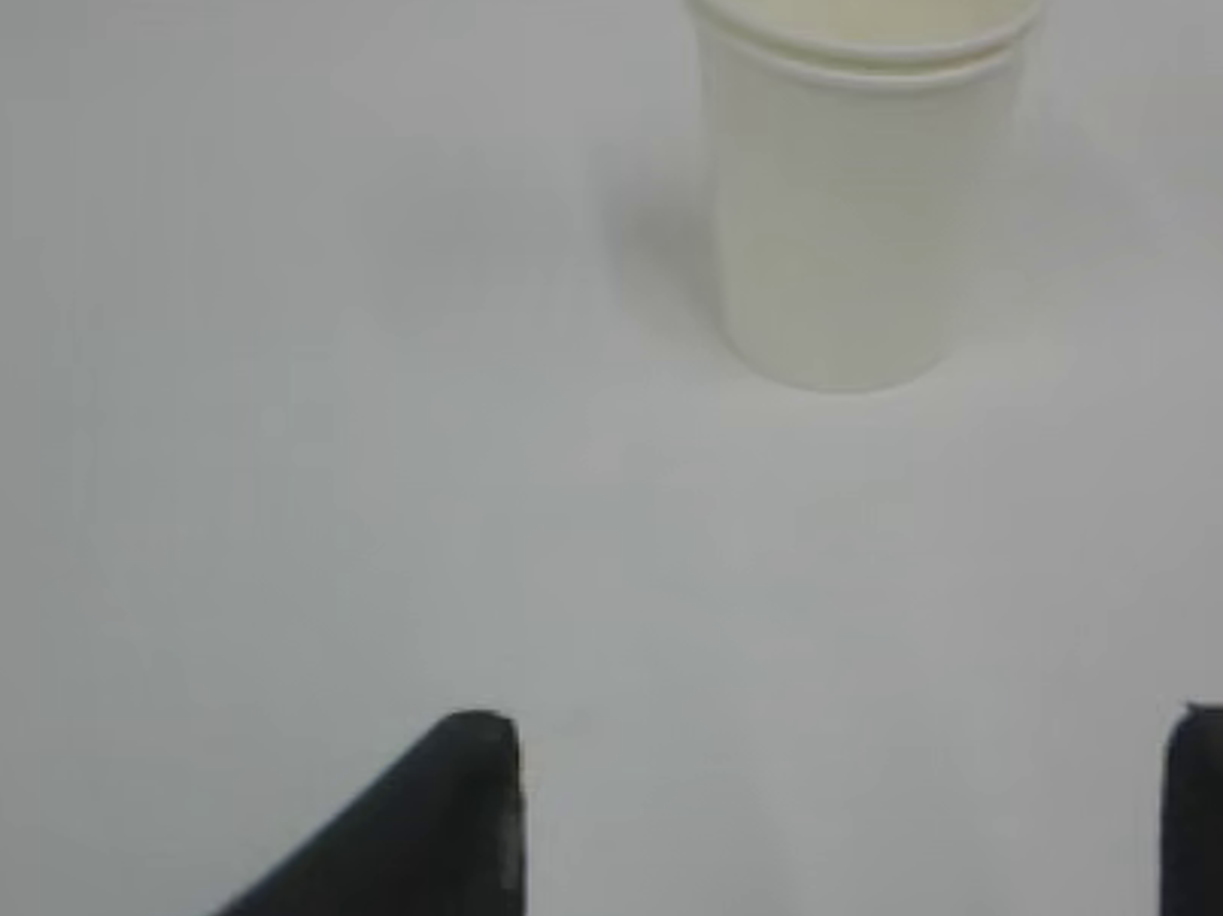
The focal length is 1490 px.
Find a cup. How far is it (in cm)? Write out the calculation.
Pixel: (866, 13)
Edges: (712, 152), (1010, 115)
Apparent size = √((1010 - 712)² + (152 - 115)²) = 300 px
Real size ≈ 5.9 cm
Depth = focal length × real size / apparent size = 1490 × 5.9 / 300 = 29.3 cm
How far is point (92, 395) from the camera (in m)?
0.31
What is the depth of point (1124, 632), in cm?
27.6
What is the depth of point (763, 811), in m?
0.24
